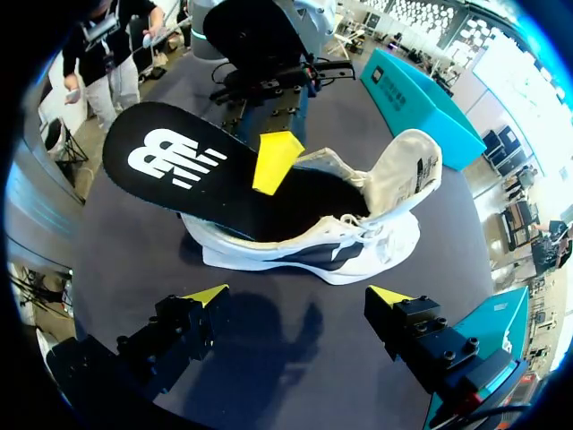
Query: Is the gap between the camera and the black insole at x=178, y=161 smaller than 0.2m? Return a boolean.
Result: True
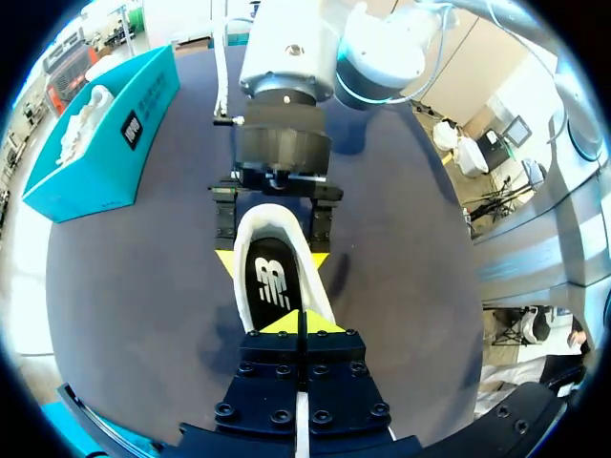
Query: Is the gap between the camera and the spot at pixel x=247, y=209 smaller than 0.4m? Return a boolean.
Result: True
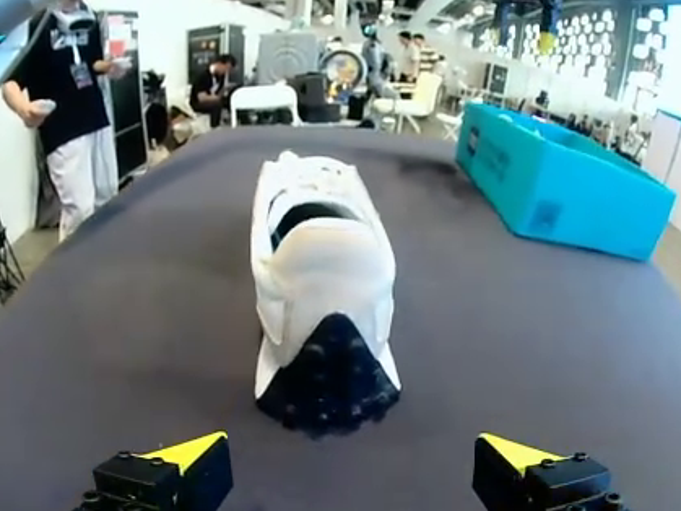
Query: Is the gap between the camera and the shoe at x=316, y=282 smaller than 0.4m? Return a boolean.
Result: True
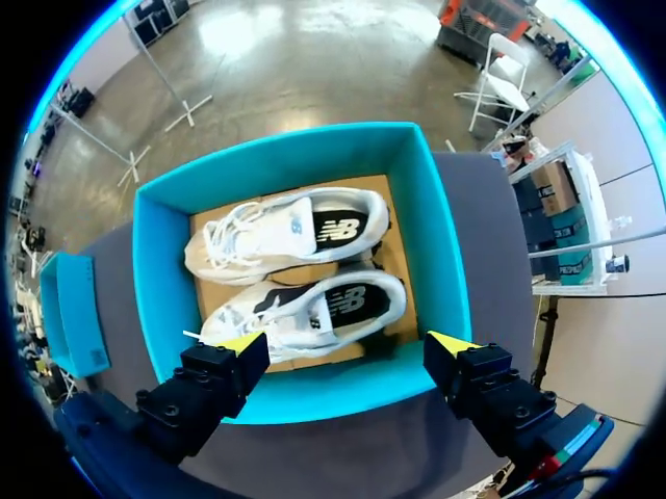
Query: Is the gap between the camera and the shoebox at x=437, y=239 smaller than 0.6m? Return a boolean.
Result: True
